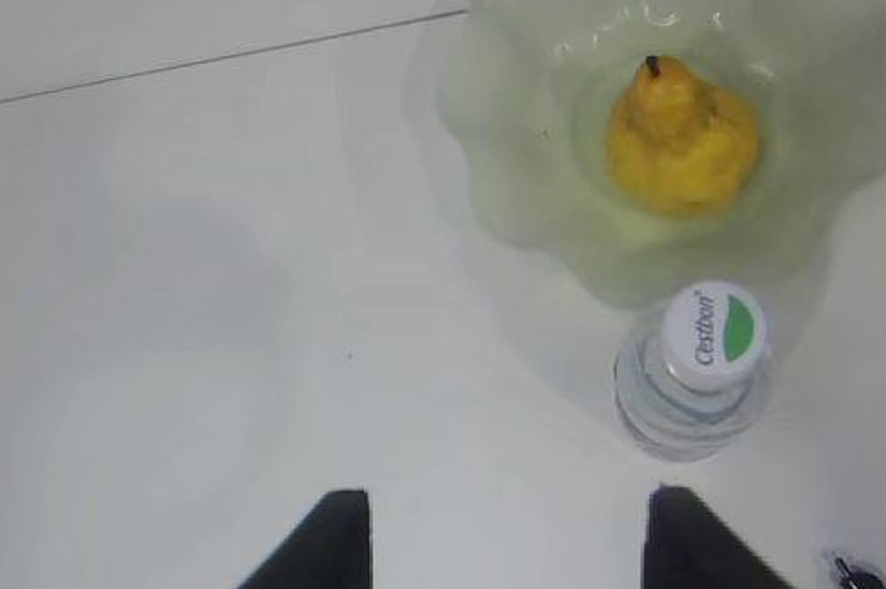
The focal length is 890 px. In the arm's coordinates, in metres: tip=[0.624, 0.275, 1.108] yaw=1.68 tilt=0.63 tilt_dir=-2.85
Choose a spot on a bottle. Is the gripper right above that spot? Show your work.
Bottle: pixel (692, 369)
Going straight down, the gripper lands at: (582, 548)
Gap right in the image ~ 0.040 m
Gap up in the image ~ 0.055 m
Image right, in the arm's axes = (cos(yaw), sin(yaw)) = (cos(1.68), sin(1.68)) = (-0.109, 0.994)
Image up, in the arm's axes = (-sin(yaw), cos(yaw)) = (-0.994, -0.109)
Move = gap right * image right + gap up * image up = 0.040 * (-0.109, 0.994) + 0.055 * (-0.994, -0.109) = (-0.059, 0.034) m
Target = tip + move = (0.624, 0.275) + (-0.059, 0.034) = (0.565, 0.309) m
Length of the move = sqrt((-0.059)**2 + 0.034**2) = 0.068 m
Lined up (within 0.02 m)? 0.068 >= 0.02, so no
